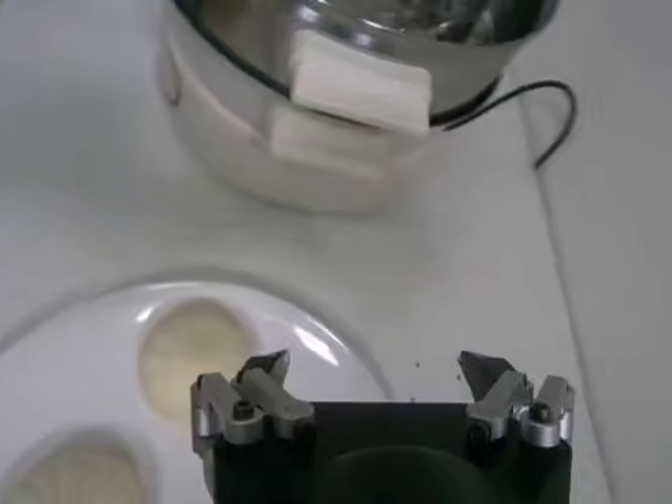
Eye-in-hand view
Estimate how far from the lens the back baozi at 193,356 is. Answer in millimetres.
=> 349mm
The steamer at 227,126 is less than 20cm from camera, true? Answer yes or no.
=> No
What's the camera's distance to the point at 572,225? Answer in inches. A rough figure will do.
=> 20in
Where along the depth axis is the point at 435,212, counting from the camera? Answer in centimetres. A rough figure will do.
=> 46cm
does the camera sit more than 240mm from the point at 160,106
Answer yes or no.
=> Yes
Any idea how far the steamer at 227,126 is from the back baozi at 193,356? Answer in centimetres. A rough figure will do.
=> 19cm
